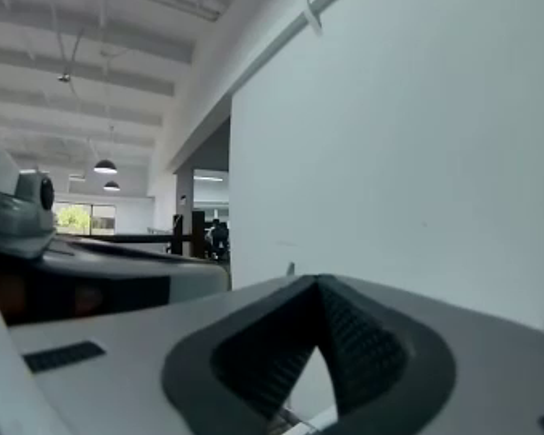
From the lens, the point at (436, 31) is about 46 cm away.
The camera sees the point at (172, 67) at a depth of 373 cm.
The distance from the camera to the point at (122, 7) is 225 cm.
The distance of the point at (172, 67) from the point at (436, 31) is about 452 cm.
